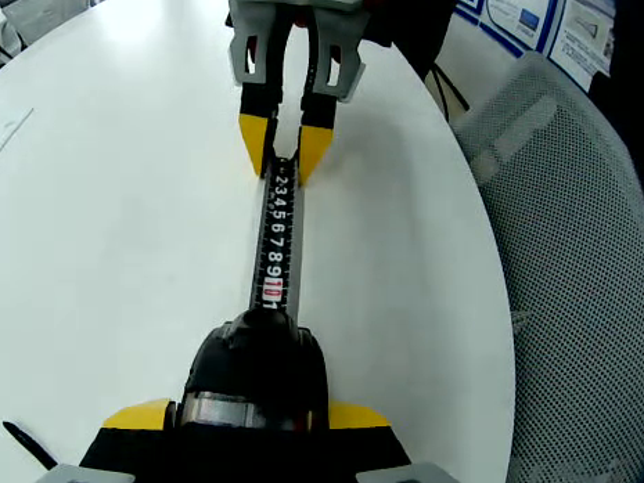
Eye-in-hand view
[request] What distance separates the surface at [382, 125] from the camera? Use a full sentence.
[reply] The picture puts the surface at [382, 125] at a depth of 28.1 cm.
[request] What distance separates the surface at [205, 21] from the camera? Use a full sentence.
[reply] The picture puts the surface at [205, 21] at a depth of 43.3 cm.
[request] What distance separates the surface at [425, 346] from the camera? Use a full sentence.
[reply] The picture puts the surface at [425, 346] at a depth of 17.0 cm.
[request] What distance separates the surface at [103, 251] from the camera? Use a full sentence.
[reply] The picture puts the surface at [103, 251] at a depth of 16.3 cm.
